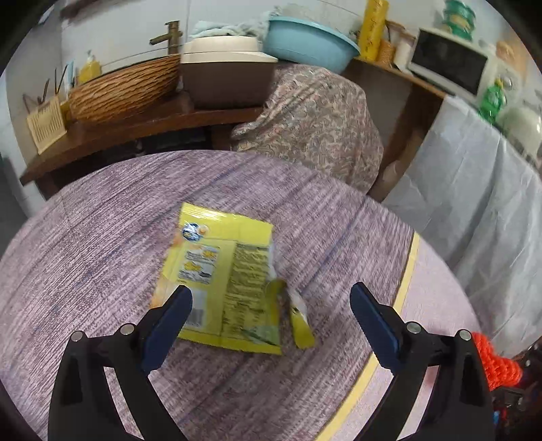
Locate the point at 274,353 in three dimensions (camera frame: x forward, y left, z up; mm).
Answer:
(136, -2, -94)

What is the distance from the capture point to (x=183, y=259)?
16.9 centimetres

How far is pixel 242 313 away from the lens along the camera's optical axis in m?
0.147

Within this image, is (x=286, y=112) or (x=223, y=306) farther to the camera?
(x=286, y=112)

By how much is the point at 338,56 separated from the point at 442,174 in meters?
0.470

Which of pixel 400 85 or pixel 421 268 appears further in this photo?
pixel 400 85

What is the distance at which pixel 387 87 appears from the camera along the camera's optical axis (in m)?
0.716

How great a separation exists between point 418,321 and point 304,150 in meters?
0.557

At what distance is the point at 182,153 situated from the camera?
0.283m

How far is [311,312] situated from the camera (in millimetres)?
165

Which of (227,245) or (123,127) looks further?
(123,127)

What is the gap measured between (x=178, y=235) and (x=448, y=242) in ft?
2.260

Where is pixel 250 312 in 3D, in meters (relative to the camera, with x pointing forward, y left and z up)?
(0.149, 0.016, -0.064)

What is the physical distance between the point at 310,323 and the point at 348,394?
73 millimetres

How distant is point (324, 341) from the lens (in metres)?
0.150

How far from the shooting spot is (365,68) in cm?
78.3

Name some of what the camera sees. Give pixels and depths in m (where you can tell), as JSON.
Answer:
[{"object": "plastic-covered counter", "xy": [474, 204]}, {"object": "wicker basket", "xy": [125, 92], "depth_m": 0.328}, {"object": "torn yellow snack wrapper", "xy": [224, 282], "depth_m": 0.161}]

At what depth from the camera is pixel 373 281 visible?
0.191 meters
